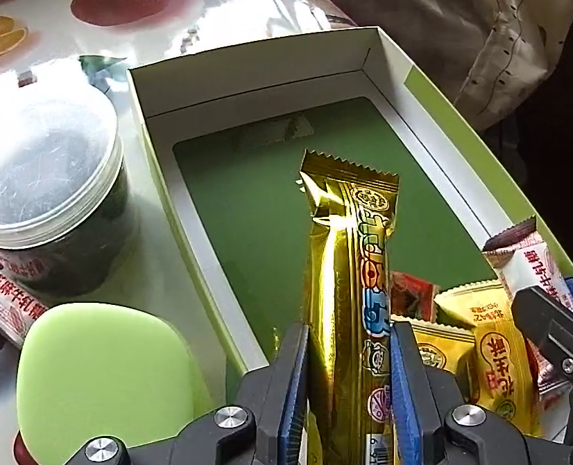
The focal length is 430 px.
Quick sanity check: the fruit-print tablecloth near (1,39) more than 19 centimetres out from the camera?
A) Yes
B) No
A
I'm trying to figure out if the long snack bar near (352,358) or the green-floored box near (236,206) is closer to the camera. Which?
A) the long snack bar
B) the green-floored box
A
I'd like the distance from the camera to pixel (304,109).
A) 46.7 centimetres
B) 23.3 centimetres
B
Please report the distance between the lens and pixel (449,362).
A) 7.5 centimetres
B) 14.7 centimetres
B
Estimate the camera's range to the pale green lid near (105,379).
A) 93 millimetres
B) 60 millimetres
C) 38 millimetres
A
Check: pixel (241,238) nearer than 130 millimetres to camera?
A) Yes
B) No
B
